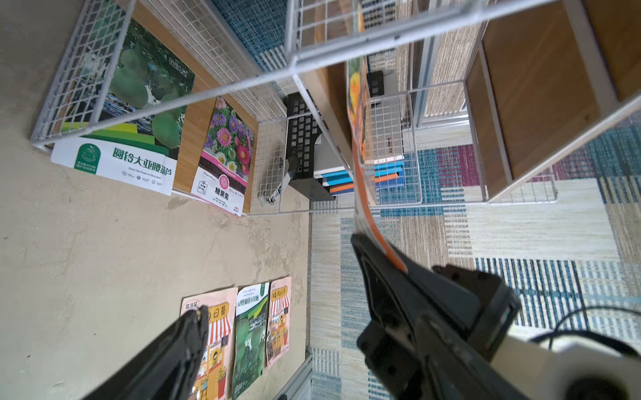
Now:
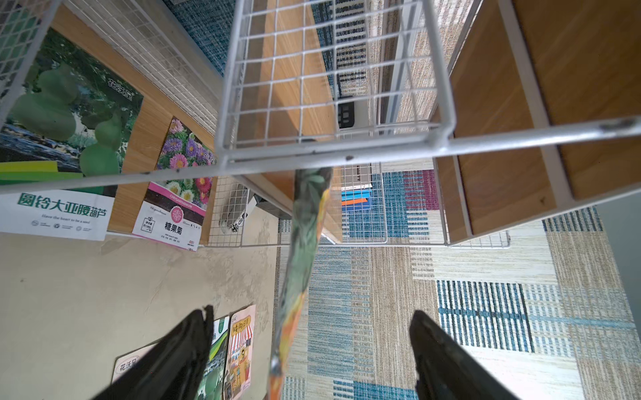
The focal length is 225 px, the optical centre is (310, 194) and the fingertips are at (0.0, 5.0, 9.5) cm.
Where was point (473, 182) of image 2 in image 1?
[513, 126]
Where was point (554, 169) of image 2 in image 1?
[599, 80]
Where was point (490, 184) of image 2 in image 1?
[531, 123]
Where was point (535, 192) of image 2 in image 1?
[578, 113]
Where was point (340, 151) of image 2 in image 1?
[389, 35]
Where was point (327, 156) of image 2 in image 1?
[379, 40]
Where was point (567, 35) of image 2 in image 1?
out of view
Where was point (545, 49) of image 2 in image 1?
out of view
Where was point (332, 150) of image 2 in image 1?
[383, 35]
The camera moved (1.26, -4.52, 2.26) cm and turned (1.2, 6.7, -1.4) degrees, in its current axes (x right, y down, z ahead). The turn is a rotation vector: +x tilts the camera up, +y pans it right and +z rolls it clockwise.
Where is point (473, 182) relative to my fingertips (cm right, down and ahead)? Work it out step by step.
In image 1: (513, 126)
Lens distortion: small, but non-square pixels can throw off triangulation
Estimated depth ≈ 23.7 cm
Right of the camera ≈ 17.4 cm
Down from the camera ≈ -1.2 cm
From the fingertips = (right, down, depth) − fingertips = (17.4, -1.2, 23.7) − (0.0, 5.0, 9.5) = (17.4, -6.2, 14.2) cm
Would closing now pinch that exact spot? no
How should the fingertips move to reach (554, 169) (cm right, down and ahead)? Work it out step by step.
In image 1: (599, 80)
Lens distortion: small, but non-square pixels can throw off triangulation
Estimated depth ≈ 14.0 cm
Right of the camera = (x − centre x) × depth / focal length = (554 − 310) × 14.0 / 225 = 15.2 cm
Down from the camera = (y − centre y) × depth / focal length = (169 − 194) × 14.0 / 225 = -1.6 cm
From the fingertips = (right, down, depth) − fingertips = (15.2, -1.6, 14.0) − (0.0, 5.0, 9.5) = (15.2, -6.6, 4.5) cm
Would closing now pinch that exact spot? no
